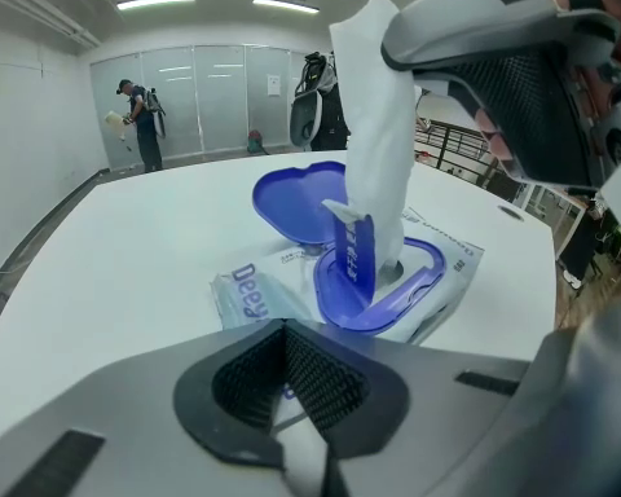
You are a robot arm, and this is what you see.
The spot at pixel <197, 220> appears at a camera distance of 8.1 inches.
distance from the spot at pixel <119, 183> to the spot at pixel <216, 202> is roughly 11.1 inches
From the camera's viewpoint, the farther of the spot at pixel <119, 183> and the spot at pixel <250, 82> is the spot at pixel <250, 82>.
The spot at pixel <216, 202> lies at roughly 9.7 inches from the camera.
